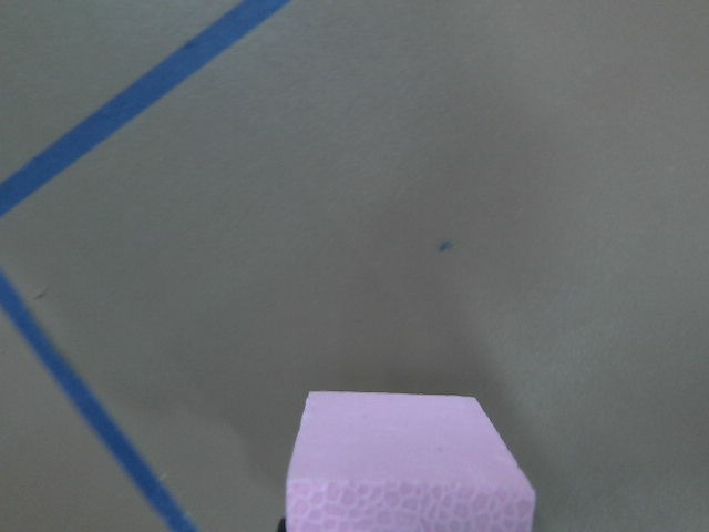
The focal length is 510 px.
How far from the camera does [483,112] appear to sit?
0.623 ft

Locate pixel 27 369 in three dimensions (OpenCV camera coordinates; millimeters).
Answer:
(-132, 42, 205)

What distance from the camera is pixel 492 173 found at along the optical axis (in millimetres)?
192

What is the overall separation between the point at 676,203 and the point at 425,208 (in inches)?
3.72

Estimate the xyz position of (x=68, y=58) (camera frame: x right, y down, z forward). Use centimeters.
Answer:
(-10.7, -7.7, 19.0)

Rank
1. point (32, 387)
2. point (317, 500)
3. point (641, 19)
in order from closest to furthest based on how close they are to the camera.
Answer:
1. point (317, 500)
2. point (641, 19)
3. point (32, 387)

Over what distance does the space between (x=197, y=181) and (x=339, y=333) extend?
3.15 inches

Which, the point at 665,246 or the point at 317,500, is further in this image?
the point at 665,246

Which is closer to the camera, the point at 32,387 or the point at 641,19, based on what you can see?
the point at 641,19

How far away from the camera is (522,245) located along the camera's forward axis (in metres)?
0.195

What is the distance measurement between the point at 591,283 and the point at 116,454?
0.201m

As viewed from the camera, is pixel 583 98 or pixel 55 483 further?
pixel 55 483

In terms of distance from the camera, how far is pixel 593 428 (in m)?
0.203

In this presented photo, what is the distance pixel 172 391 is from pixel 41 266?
0.071 meters

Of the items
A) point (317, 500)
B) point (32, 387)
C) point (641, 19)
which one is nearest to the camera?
point (317, 500)

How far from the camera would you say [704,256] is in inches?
7.66

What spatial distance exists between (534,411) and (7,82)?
0.239m

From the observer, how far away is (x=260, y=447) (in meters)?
0.207

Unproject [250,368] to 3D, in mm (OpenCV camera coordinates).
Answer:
(-41, 41, 203)

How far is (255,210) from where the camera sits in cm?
19.6

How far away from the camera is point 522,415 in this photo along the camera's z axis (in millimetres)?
203

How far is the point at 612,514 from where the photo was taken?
8.14 inches

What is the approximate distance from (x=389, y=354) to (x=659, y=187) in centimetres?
12.0
